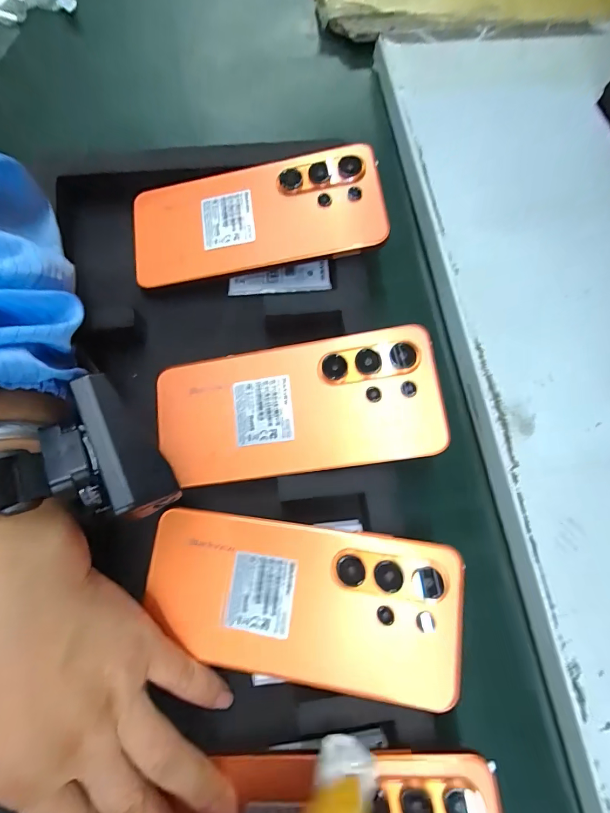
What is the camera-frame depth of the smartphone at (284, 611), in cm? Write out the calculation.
Opposite edges: (145, 583), (461, 634)
True size across the view ≈ 16.7 cm
Apparent size = √((461 − 145)² + (634 − 583)²) = 320 px
Focal length ≈ 390 px
Depth = focal length × true size ÷ apparent size = 390 × 16.7 ÷ 320 = 20.4 cm
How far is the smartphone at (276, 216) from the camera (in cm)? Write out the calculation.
Opposite edges: (134, 241), (382, 191)
True size across the view ≈ 17.1 cm
Apparent size = √((382 − 134)² + (241 − 191)²) = 253 px
Depth = focal length × true size ÷ apparent size = 390 × 17.1 ÷ 253 = 26.4 cm
